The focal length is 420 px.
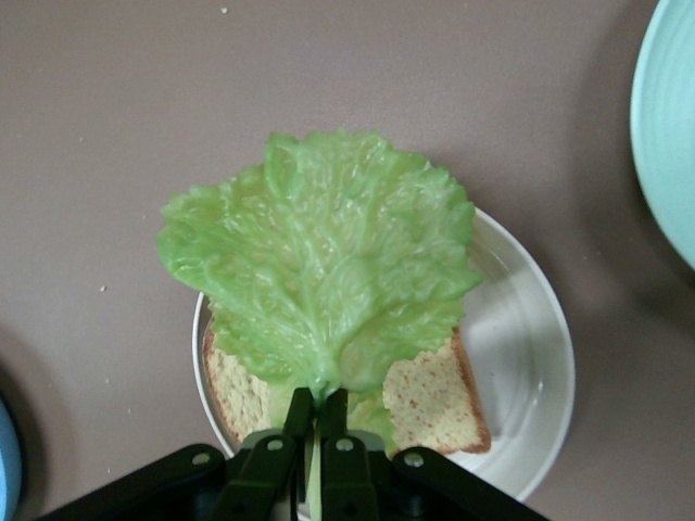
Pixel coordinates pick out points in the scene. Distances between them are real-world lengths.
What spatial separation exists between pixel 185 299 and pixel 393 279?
0.18m

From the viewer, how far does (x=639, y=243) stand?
19.7 cm

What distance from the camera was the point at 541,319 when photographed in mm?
200

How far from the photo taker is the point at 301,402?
0.478 ft

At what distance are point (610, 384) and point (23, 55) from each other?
0.41 meters

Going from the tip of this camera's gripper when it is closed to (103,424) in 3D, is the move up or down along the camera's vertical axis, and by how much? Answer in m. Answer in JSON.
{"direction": "down", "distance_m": 0.060}

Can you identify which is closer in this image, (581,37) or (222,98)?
(581,37)

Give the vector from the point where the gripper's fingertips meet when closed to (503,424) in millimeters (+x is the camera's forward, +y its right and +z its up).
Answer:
(58, 92, -27)

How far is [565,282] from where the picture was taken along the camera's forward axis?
0.21 meters

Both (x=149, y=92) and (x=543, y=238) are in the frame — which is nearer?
(x=543, y=238)

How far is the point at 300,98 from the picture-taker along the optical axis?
0.763ft

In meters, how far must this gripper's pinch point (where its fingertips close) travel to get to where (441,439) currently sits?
0.09

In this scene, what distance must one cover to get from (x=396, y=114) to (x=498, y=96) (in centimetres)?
5.1

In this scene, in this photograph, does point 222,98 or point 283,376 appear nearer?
point 283,376

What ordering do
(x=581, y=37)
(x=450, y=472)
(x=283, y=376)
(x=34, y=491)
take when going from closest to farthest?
(x=450, y=472)
(x=283, y=376)
(x=581, y=37)
(x=34, y=491)

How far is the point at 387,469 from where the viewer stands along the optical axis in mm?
112

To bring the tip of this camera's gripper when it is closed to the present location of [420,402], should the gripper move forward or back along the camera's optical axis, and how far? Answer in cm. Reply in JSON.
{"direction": "forward", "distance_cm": 5.2}

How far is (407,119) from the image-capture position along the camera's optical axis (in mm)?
218

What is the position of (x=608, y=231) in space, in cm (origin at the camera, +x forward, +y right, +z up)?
(20.0, 12.4, 1.5)

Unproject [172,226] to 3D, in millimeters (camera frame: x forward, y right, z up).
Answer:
(140, -59, 12)

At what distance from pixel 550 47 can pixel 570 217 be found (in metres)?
0.08

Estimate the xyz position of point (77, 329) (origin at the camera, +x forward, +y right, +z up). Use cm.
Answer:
(29.9, -19.6, -4.8)

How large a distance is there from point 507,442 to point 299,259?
15.7 cm

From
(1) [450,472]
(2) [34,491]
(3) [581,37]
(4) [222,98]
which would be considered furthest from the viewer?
(2) [34,491]

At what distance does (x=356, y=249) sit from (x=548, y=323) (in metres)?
0.11

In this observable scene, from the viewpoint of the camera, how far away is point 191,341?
27.4cm

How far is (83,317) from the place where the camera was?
0.30 m
